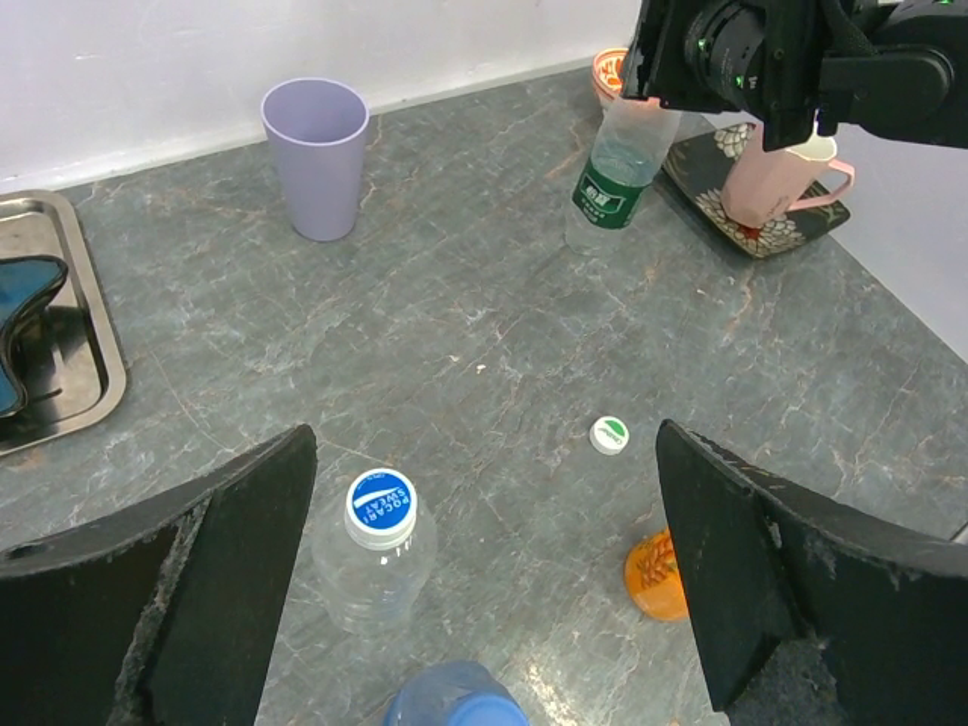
> In the camera image, if the gripper moves a little to the right, is it moving toward or away from the orange bottle at column 654, row 583?
toward
> If someone blew on the orange bottle at column 654, row 583 from the side facing the middle of the photo, which way would it drift in the image, left or right?
right
